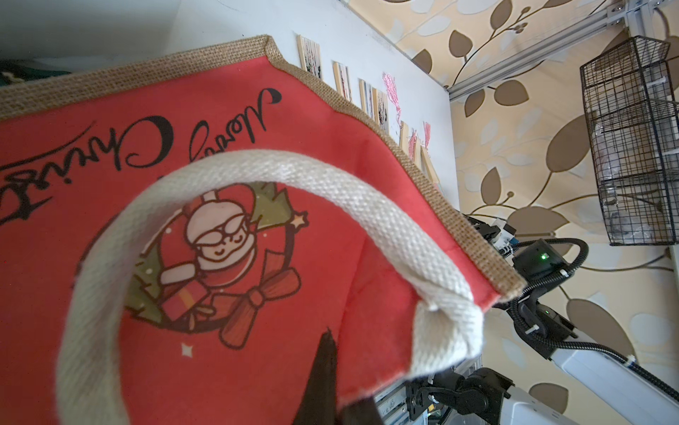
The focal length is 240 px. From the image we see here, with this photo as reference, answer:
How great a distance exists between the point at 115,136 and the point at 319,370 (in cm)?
17.7

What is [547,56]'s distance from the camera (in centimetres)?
65.4

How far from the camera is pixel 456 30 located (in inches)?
23.56

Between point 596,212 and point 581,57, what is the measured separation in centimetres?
37.4

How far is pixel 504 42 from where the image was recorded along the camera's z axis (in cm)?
64.6

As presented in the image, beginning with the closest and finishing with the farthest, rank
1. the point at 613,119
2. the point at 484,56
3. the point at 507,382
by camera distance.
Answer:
1. the point at 507,382
2. the point at 613,119
3. the point at 484,56

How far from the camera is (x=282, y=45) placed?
0.37 metres

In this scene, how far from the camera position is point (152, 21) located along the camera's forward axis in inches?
10.08

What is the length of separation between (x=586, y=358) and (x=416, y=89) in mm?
623

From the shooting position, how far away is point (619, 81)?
50.0 cm

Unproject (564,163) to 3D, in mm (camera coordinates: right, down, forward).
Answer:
(589, -119, 618)

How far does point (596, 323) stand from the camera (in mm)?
562

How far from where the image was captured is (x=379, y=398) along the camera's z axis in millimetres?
431

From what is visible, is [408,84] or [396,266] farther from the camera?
[408,84]

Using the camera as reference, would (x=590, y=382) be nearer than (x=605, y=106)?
Yes

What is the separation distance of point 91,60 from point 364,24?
19.35 inches

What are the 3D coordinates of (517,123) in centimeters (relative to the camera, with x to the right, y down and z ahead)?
(52.8, -24.7, 70.0)
